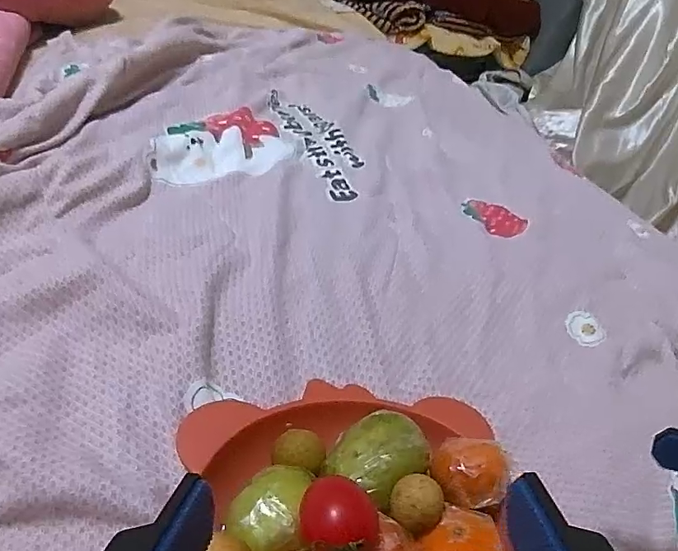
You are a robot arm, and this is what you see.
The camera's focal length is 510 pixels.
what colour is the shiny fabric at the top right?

cream or pale beige

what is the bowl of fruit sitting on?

It's sitting on a pink printed blanket.

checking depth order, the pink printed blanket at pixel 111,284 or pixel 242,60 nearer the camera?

The pink printed blanket at pixel 111,284

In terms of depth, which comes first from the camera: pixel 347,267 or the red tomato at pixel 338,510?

The red tomato at pixel 338,510

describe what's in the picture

A gripper is over a container of assorted fruit, some in clear plastic wrap, on a bed-like surface with a printed cover.

